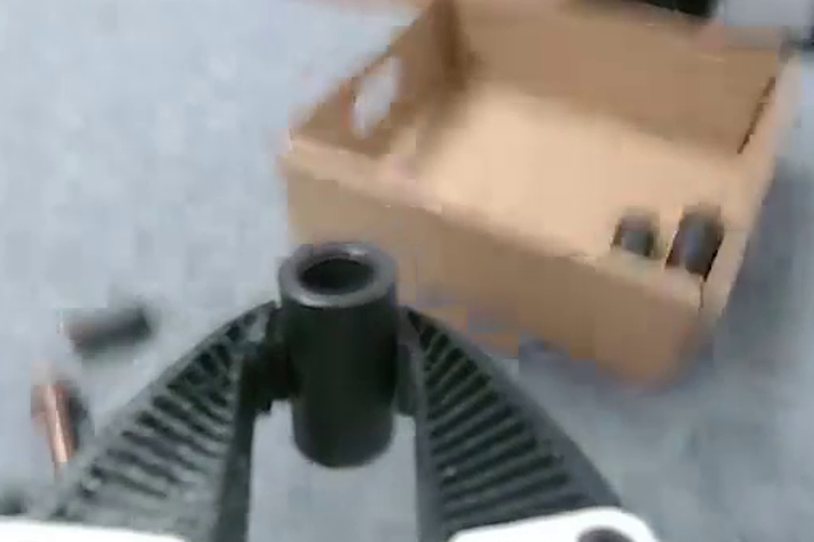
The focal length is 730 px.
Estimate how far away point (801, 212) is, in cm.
35.2
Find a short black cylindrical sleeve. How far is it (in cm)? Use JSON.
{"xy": [339, 358], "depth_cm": 11.9}
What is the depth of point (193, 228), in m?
0.365
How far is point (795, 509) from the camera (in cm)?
25.9
